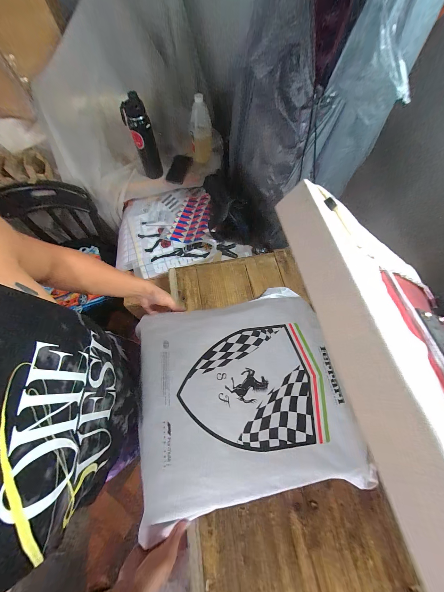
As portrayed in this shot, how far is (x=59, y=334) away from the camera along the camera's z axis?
0.765 feet

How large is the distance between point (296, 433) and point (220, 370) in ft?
0.690

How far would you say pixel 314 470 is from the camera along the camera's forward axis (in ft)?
1.355

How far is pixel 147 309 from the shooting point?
1.921ft

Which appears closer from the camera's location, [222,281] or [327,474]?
[327,474]

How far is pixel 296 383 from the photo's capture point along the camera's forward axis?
47.6cm

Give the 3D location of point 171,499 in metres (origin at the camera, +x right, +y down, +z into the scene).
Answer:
(-0.098, 0.393, 0.386)

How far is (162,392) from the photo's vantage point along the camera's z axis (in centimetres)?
46.3

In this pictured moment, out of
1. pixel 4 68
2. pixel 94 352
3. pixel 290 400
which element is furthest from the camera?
pixel 4 68

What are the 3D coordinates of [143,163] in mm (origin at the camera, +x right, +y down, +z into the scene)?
(-345, -582, 884)

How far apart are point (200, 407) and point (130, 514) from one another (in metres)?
1.172

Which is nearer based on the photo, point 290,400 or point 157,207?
point 290,400

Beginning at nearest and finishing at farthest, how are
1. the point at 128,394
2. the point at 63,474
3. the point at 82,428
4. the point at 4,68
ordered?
the point at 63,474 → the point at 82,428 → the point at 128,394 → the point at 4,68

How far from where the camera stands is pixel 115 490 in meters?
1.122

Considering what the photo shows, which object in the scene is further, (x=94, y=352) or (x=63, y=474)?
(x=94, y=352)

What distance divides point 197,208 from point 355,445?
100.1 cm

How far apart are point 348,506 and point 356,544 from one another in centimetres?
6.8

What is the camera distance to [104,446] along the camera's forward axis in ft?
1.003

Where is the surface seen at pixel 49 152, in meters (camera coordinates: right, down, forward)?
(-0.765, -0.637, 0.891)

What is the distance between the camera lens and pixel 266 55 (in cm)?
48.3

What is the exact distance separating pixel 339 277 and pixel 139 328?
18.82 inches

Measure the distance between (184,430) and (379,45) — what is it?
770 mm

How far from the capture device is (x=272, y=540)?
474 millimetres
